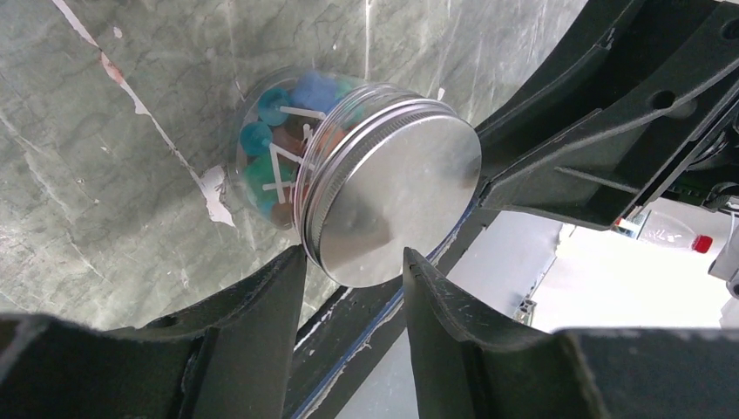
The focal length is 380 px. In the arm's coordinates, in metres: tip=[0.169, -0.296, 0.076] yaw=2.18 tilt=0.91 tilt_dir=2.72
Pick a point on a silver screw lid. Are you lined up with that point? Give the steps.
Silver screw lid: pixel (392, 195)
Where the gripper would land if lowered vertically: (353, 256)
Error right in the picture ≈ 0.014 m
Error up in the picture ≈ 0.025 m
Picture right, in the arm's axes = (cos(yaw), sin(yaw)) = (cos(2.18), sin(2.18)) = (-0.572, 0.820)
Picture up, in the arm's axes = (-sin(yaw), cos(yaw)) = (-0.820, -0.572)
Move = error right × picture right + error up × picture up = 0.014 × (-0.572, 0.820) + 0.025 × (-0.820, -0.572) = (-0.029, -0.003) m
Goal = tip + move = (0.169, -0.296) + (-0.029, -0.003) = (0.140, -0.299) m
Length of the move = √((-0.029)² + (-0.003)²) = 0.029 m
Lined up (within 0.02 m)? 0.029 ≥ 0.02, so no
